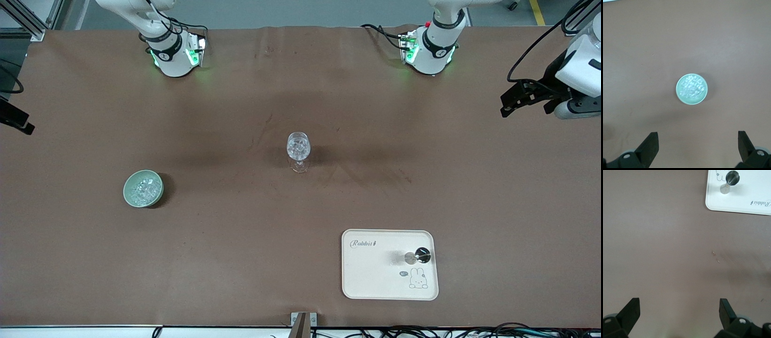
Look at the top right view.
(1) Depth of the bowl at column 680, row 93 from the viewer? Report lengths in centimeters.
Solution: The distance from the camera to the bowl at column 680, row 93 is 59.9 cm.
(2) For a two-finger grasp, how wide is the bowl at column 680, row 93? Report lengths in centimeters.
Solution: Width-wise, the bowl at column 680, row 93 comes in at 13.7 cm.
